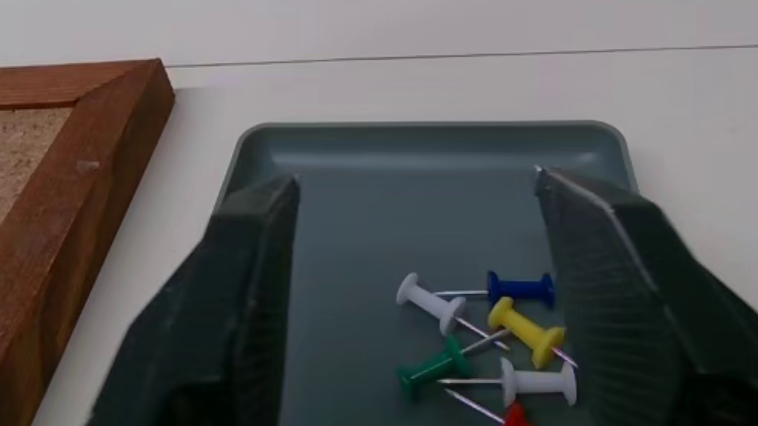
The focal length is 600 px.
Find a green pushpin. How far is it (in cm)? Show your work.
Location: (451, 362)
Endpoints: (400, 379), (493, 342)
Apparent size = sqrt((493 - 400)^2 + (379 - 342)^2) = 100 px
True size ≈ 2.1 cm
Distance = focal length * true size / apparent size = 600 * 2.1 / 100 = 12.6 cm
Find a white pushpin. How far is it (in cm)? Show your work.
Location: (445, 311)
Endpoints: (398, 288), (456, 318)
Apparent size = sqrt((456 - 398)^2 + (318 - 288)^2) = 65 px
True size ≈ 1.4 cm
Distance = focal length * true size / apparent size = 600 * 1.4 / 65 = 12.9 cm
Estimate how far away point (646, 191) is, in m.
0.148
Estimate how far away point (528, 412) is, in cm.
11.3
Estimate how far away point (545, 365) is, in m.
0.118
